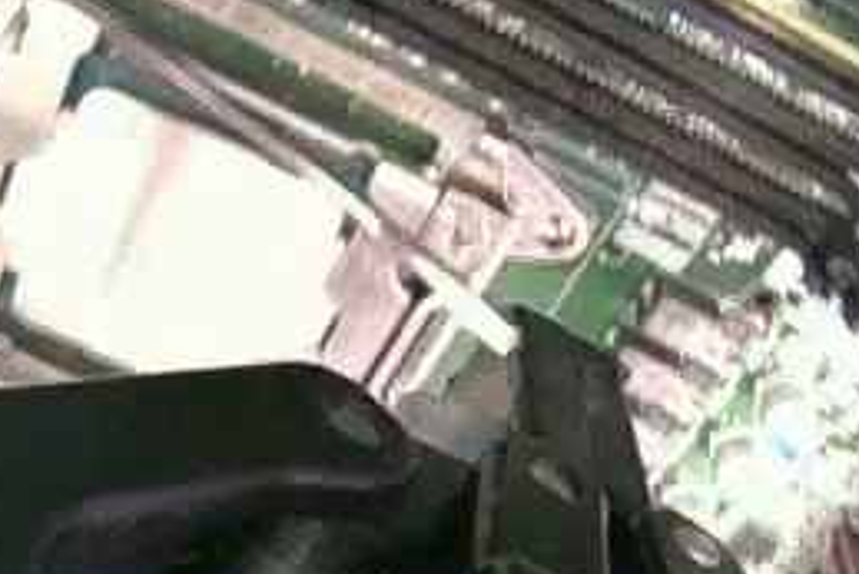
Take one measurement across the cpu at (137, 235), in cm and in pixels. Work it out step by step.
Physical size: about 4.9 cm
Opposite edges: (10, 181), (330, 319)
Size in the image = sqrt((330 - 10)^2 + (319 - 181)^2) = 348 px
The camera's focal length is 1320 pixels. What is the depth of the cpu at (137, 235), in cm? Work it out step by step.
Depth = focal length * physical size / size in the image = 1320 * 4.9 / 348 = 18.6 cm
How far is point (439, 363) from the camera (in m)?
0.204
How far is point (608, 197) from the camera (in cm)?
18.7
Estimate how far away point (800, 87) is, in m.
0.171
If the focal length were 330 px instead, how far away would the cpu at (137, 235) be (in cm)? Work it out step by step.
Depth = focal length * physical size / size in the image = 330 * 4.9 / 348 = 4.6 cm
